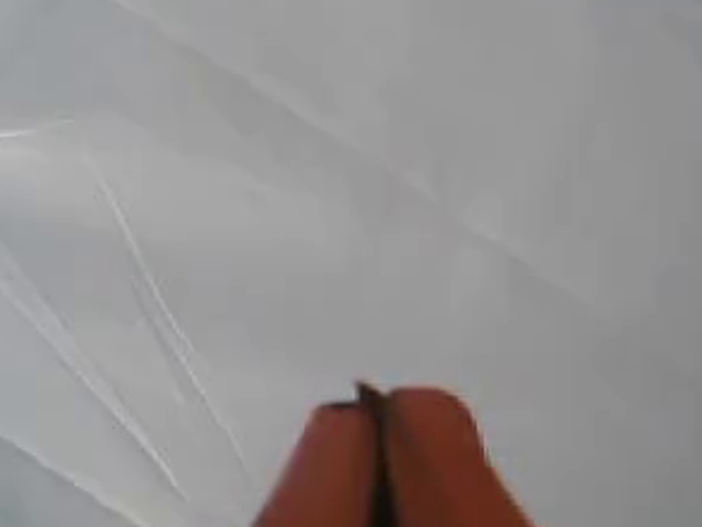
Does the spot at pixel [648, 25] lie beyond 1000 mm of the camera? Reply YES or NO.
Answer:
NO
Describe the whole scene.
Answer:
A pale, greyish-white sheet-like surface fills most of the view, with thin wrinkles on the left and a faint diagonal line running across it. Two reddish-orange gripper fingers poke in from the bottom edge, close together with a dark gap between them. No other separate objects are plain to see.
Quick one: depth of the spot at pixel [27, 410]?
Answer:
775 mm
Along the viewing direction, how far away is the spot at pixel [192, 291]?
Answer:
757 mm
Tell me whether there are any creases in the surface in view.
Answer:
Yes, there are creases in the surface.
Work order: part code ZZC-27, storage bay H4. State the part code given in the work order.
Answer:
The part code is ZZC-27.
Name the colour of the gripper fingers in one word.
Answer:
Orange
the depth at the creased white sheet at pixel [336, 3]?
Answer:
733 mm
